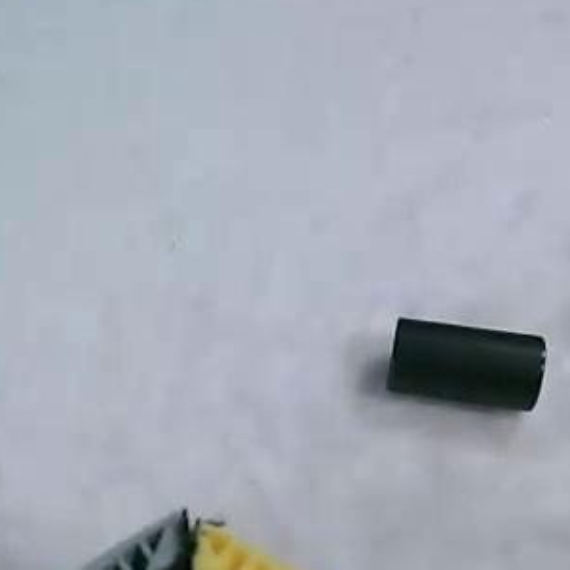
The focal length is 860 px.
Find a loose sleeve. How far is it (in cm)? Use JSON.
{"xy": [466, 363], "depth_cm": 18.5}
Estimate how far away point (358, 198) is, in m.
0.22
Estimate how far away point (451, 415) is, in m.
0.19
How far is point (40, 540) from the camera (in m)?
0.18
